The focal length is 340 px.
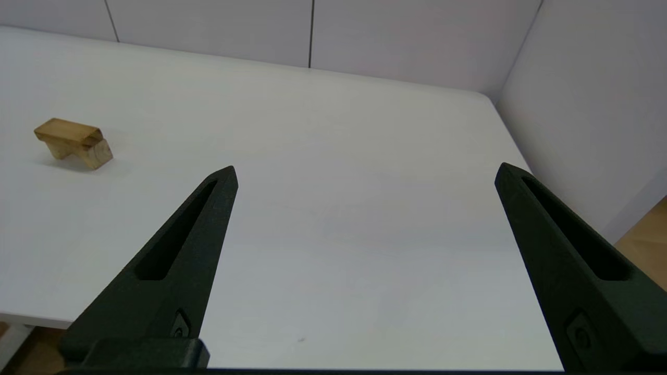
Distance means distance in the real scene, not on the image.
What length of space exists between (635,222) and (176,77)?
2.217 ft

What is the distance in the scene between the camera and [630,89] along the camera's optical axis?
361 millimetres

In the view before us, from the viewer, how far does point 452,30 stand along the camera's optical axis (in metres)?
0.597

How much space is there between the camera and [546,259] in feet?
0.304

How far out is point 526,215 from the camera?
0.341ft

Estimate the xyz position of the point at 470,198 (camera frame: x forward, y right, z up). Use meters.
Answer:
(0.415, 0.169, -0.010)

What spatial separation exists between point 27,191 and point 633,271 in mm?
479

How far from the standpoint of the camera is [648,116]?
336 millimetres

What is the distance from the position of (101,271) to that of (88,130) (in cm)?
17.8

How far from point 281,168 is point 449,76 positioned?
0.419 meters

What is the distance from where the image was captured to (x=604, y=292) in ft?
0.238

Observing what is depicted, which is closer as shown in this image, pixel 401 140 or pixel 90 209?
pixel 90 209

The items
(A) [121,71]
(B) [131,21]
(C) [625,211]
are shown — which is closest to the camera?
(C) [625,211]

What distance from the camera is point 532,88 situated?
21.85 inches

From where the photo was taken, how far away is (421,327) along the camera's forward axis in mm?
281

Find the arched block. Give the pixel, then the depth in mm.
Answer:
(73, 142), 366 mm

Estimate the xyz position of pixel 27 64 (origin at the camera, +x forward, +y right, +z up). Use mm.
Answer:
(566, -517, 212)

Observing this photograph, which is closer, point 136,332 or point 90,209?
point 136,332
